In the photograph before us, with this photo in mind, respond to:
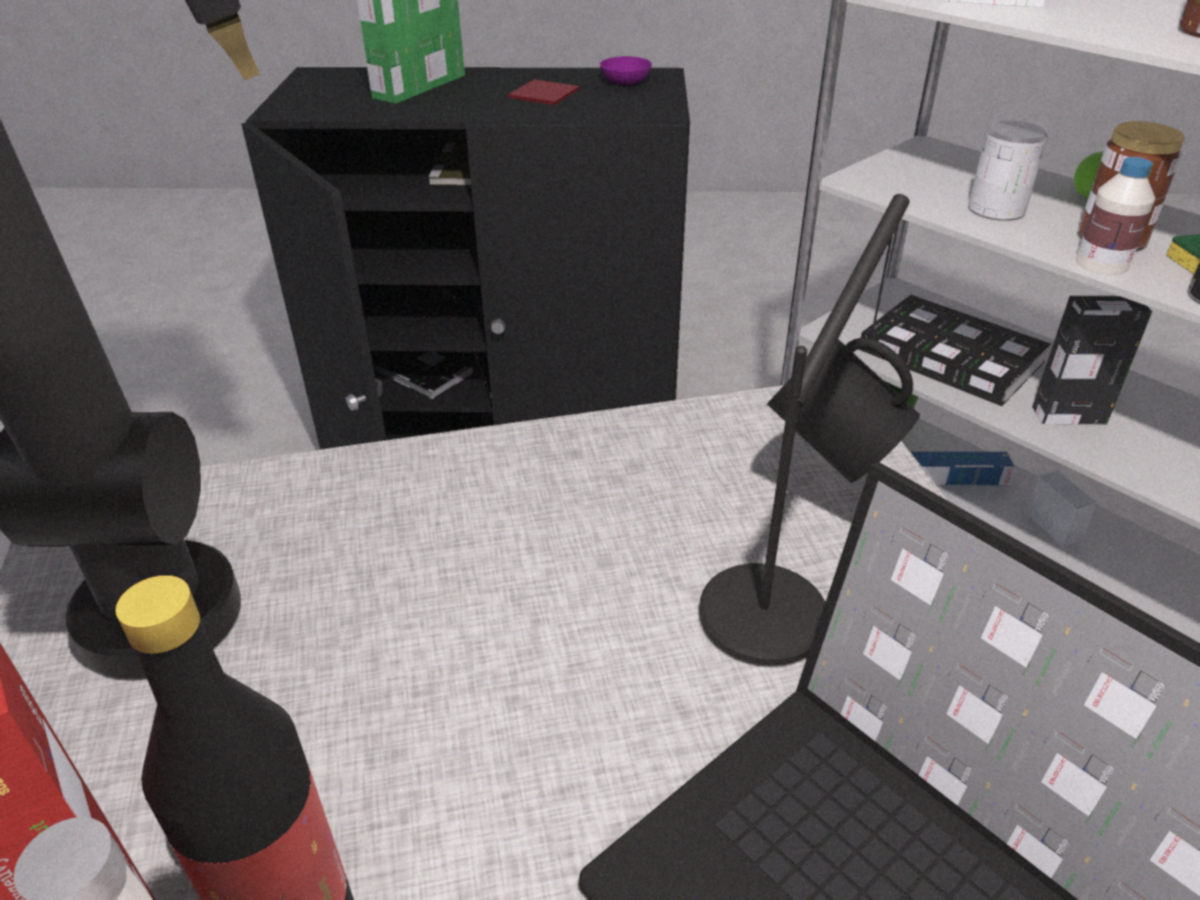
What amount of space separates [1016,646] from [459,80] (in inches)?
60.58

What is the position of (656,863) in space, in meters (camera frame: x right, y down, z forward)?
(0.037, 0.270, 0.617)

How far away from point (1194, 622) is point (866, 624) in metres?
0.979

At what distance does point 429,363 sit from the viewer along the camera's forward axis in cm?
206.2

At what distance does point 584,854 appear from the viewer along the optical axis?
635mm

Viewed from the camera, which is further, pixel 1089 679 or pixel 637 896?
pixel 637 896

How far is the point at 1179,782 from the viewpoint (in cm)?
52.1

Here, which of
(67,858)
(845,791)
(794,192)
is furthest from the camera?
(794,192)

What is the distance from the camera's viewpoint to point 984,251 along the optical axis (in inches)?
112.41

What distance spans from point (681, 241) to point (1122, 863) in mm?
1326

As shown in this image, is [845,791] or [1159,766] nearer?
[1159,766]

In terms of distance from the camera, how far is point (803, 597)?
79.7 centimetres

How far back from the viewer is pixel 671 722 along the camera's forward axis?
71.6 centimetres

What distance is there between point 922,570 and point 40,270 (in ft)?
1.897

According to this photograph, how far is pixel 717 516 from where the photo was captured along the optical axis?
89.8cm

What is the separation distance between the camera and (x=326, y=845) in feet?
1.756

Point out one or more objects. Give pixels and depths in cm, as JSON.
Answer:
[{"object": "mug", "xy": [854, 409], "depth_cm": 80.9}]

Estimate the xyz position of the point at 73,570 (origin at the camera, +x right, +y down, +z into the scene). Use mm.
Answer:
(-472, 108, 848)
